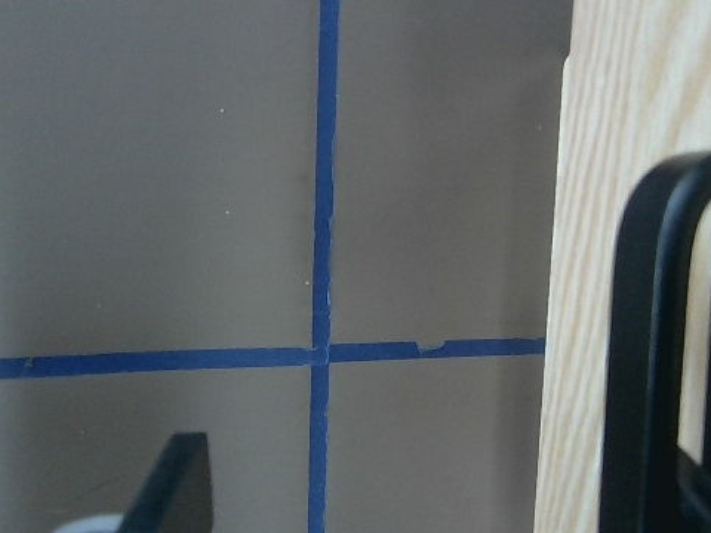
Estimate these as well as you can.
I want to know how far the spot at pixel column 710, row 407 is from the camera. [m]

It's about 0.156 meters away.

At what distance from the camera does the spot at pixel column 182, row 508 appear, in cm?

About 12.2 centimeters from the camera.

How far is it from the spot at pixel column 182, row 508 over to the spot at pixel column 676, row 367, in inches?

3.5 inches or so.

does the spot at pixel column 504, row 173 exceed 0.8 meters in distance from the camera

no

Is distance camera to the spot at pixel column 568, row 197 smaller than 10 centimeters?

no

